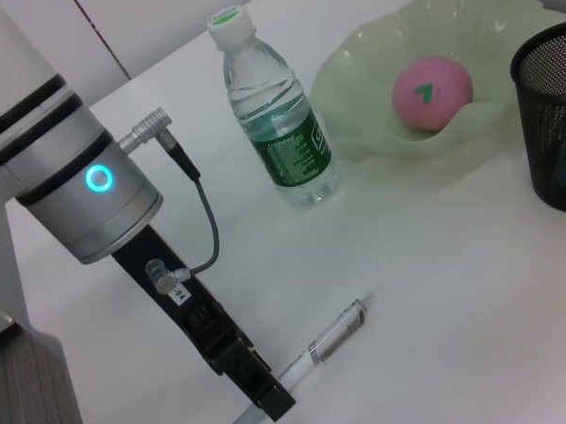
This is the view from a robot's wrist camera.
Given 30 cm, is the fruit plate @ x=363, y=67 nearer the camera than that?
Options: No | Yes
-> No
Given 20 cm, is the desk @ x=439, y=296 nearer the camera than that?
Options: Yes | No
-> No
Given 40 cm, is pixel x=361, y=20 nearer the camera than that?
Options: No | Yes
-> No
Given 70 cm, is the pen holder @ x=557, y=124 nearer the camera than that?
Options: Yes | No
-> Yes
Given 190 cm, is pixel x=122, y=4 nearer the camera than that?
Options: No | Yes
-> Yes
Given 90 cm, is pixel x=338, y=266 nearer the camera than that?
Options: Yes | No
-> Yes
